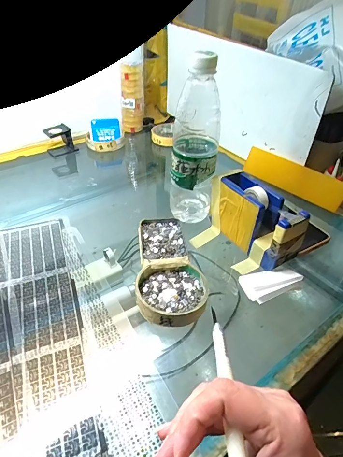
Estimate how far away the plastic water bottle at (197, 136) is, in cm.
42.7
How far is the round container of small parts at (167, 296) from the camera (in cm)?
35.6
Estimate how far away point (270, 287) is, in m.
0.366
